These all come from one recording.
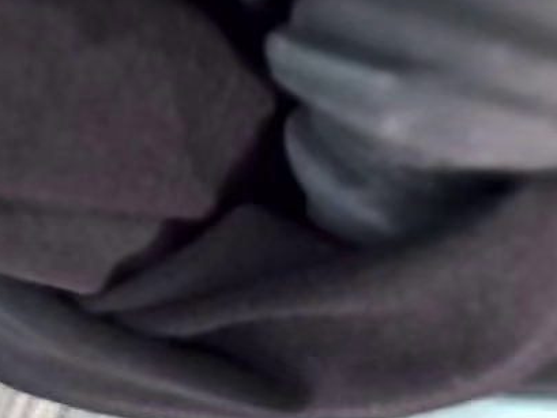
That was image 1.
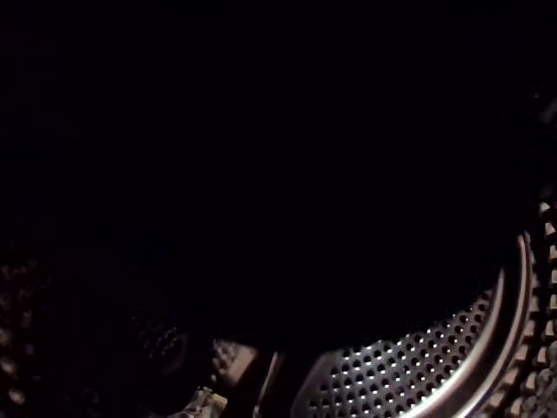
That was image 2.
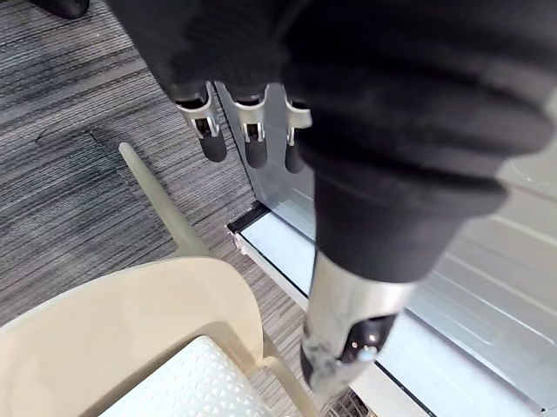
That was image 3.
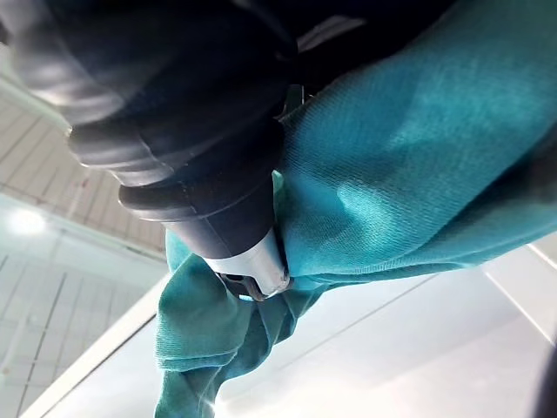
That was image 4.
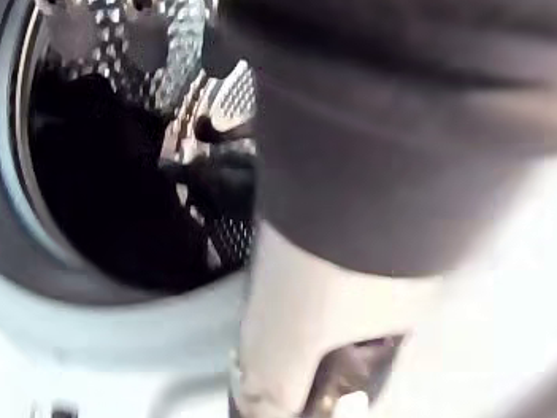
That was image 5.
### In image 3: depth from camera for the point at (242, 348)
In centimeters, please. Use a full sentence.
The point at (242, 348) sits 36.3 centimetres from the camera.

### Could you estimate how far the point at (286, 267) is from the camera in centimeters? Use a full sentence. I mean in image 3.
The camera depth at the point at (286, 267) is 65.0 centimetres.

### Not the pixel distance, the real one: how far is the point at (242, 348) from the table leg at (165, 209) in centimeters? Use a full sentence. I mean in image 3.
The point at (242, 348) and the table leg at (165, 209) are 21.8 centimetres apart.

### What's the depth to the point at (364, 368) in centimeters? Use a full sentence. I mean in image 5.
Along the camera's viewing axis, the point at (364, 368) is 10.1 centimetres out.

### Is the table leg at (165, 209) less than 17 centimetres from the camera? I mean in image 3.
no

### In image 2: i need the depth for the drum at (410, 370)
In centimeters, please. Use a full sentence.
The depth of the drum at (410, 370) is 33.2 centimetres.

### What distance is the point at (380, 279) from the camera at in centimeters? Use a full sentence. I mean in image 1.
The point at (380, 279) has a depth from the camera of 5.5 centimetres.

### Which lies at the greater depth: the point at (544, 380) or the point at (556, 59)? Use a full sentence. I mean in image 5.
Seen from the camera, of the point at (544, 380) and the point at (556, 59) the further one is the point at (544, 380).

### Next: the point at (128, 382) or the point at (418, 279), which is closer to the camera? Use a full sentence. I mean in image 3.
Comparing the point at (128, 382) and the point at (418, 279), the smaller distance from the camera belongs to the point at (418, 279).

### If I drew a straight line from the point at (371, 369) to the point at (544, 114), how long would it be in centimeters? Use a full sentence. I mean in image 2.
The point at (371, 369) and the point at (544, 114) are 33.3 centimetres apart.

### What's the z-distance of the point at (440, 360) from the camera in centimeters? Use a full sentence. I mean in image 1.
From where the picture was taken, the point at (440, 360) is about 5.9 centimetres away.

